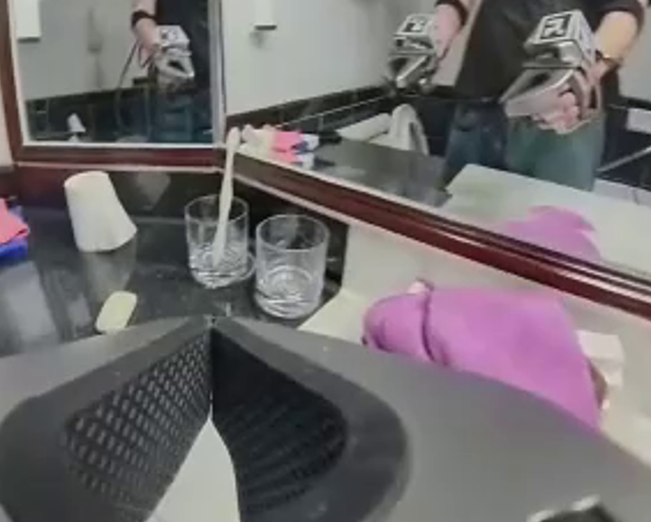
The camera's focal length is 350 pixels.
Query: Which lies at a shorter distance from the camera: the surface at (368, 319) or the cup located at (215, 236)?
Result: surface at (368, 319)
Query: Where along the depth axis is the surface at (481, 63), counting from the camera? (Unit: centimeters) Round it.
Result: 75
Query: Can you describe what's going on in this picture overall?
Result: This looks like a bathroom counter with a dark, shiny top, viewed from just behind a gripper with black, textured jaws. Drinking glasses, a white tapered object and a bunched-up purple cloth sit in front of mirrors framed in reddish-brown. The mirrors reflect a person in a dark top and jeans holding devices with square printed markers on them.
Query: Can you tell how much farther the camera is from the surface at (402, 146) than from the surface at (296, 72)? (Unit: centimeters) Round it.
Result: 30
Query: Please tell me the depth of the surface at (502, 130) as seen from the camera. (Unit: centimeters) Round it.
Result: 81
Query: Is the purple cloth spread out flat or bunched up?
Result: Bunched up
